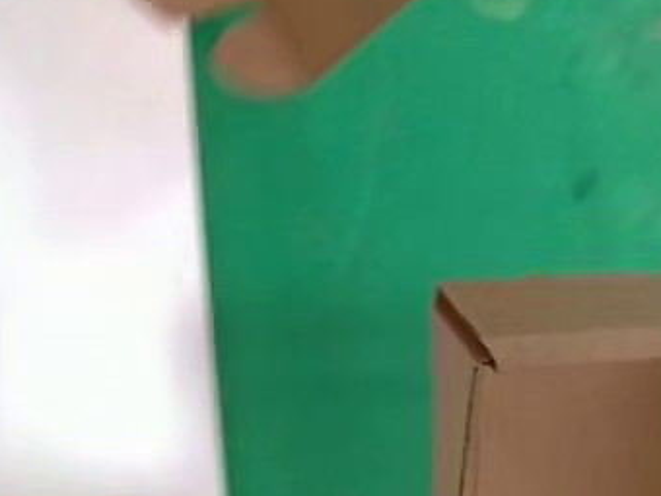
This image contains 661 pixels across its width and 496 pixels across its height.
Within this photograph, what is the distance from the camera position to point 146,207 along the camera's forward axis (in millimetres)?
354

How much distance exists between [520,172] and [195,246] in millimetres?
257

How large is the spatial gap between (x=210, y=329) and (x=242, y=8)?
167mm

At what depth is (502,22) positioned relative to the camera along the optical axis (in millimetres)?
551

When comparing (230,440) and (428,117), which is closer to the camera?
(230,440)

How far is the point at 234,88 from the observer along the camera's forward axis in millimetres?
403

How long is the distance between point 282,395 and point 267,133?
0.451ft

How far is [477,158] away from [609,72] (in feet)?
0.647

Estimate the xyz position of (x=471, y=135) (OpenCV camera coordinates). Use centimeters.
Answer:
(9.4, -7.5, 50.5)

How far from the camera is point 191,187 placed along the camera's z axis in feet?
1.214

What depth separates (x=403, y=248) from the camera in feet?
1.468

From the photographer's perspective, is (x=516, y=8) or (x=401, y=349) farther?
(x=516, y=8)

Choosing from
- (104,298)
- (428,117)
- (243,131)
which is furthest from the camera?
(428,117)

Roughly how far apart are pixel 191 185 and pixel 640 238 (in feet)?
1.263

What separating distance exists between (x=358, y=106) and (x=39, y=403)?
24.3 cm

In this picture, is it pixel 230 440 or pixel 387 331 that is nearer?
pixel 230 440

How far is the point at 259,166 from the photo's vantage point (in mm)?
402

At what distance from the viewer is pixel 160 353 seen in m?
0.342

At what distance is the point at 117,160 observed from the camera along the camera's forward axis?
0.351 metres

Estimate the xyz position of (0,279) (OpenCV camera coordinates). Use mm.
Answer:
(-128, 13, 311)

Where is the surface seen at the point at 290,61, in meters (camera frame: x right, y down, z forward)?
(-0.020, -0.099, 0.416)

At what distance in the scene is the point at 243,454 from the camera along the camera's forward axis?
35.8 cm

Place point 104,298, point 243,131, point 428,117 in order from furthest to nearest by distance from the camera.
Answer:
point 428,117 → point 243,131 → point 104,298
